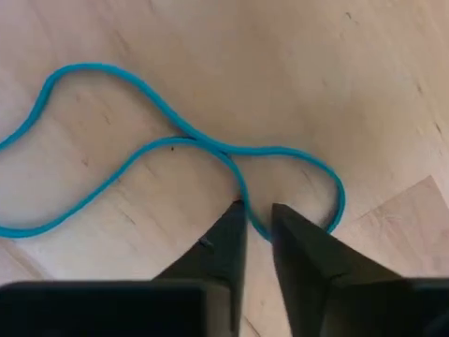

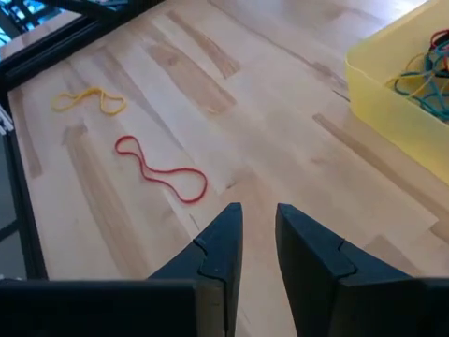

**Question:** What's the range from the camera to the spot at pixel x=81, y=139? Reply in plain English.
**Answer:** From the lens, the spot at pixel x=81, y=139 is about 0.410 m away.

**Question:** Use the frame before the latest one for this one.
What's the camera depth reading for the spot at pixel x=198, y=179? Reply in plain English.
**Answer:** By my estimate, the spot at pixel x=198, y=179 is 0.084 m from the camera.

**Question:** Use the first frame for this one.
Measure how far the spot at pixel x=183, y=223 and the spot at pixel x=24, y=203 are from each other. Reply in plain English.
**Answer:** Taking depth into account, the spot at pixel x=183, y=223 and the spot at pixel x=24, y=203 are 0.044 m apart.

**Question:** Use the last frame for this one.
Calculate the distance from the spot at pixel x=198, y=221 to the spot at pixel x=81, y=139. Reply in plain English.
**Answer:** A straight line from the spot at pixel x=198, y=221 to the spot at pixel x=81, y=139 would be 0.218 m long.

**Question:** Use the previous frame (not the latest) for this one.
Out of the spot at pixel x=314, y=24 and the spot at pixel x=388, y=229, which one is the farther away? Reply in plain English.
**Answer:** Comparing how far the spot at pixel x=314, y=24 and the spot at pixel x=388, y=229 are from the camera, the farther is the spot at pixel x=388, y=229.

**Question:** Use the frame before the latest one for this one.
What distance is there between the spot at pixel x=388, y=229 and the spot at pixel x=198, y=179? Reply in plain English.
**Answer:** Measured in 3D, the distance from the spot at pixel x=388, y=229 to the spot at pixel x=198, y=179 is 0.063 m.

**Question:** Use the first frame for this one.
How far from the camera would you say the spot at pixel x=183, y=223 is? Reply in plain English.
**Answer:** Measured from the camera, the spot at pixel x=183, y=223 is 0.089 m away.

